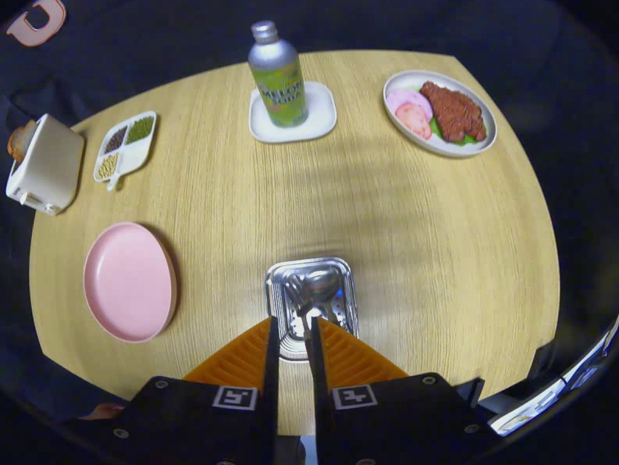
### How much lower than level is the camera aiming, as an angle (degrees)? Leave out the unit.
75

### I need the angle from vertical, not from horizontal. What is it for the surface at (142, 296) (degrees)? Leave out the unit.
90

